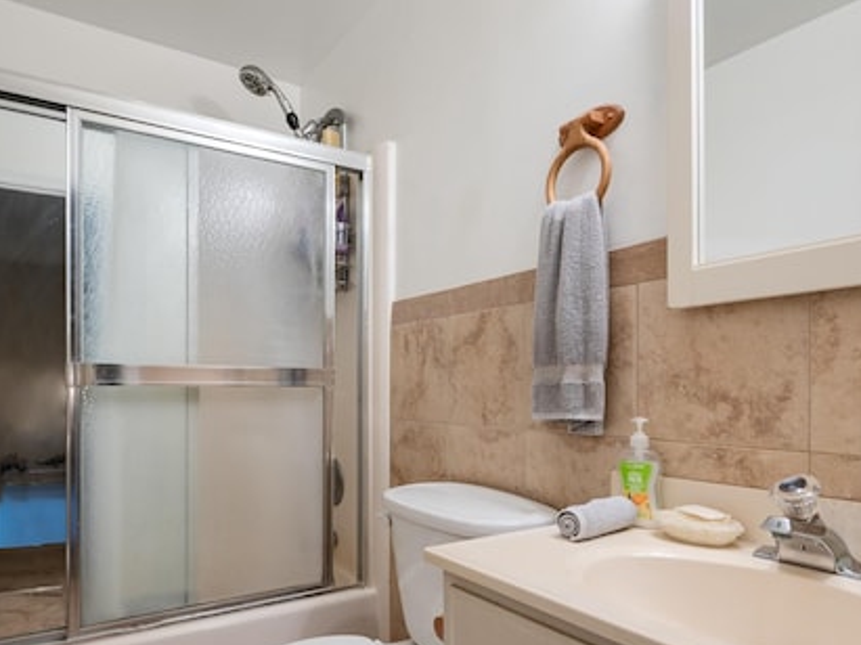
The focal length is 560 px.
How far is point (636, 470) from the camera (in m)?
0.965
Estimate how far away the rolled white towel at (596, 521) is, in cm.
89.0
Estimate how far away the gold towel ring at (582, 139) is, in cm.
112.9
